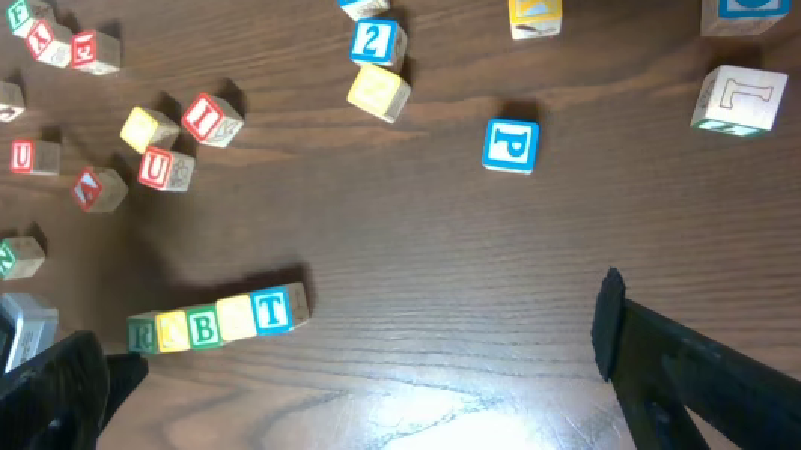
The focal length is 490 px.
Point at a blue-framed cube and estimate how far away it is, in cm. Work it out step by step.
Position in the image: (512, 139)
Opposite edges: (486, 142), (536, 149)
Size in pixels = sqrt((536 - 486)^2 + (149 - 142)^2) = 50 px
True size ≈ 3.0 cm
Depth = focal length * true size / size in pixels = 490 * 3.0 / 50 = 29.4 cm
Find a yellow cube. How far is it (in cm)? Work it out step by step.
Position in the image: (378, 95)
Opposite edges: (355, 79), (404, 104)
Size in pixels = sqrt((404 - 355)^2 + (104 - 79)^2) = 55 px
True size ≈ 3.8 cm
Depth = focal length * true size / size in pixels = 490 * 3.8 / 55 = 33.9 cm
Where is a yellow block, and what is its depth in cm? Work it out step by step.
Position in the image: (234, 307)
Opposite edges: (232, 298), (240, 338)
Size in pixels = sqrt((240 - 232)^2 + (338 - 298)^2) = 41 px
True size ≈ 3.0 cm
Depth = focal length * true size / size in pixels = 490 * 3.0 / 41 = 35.9 cm
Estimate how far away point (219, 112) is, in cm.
37.8
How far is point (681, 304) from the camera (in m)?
0.286
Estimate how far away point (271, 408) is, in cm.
37.8
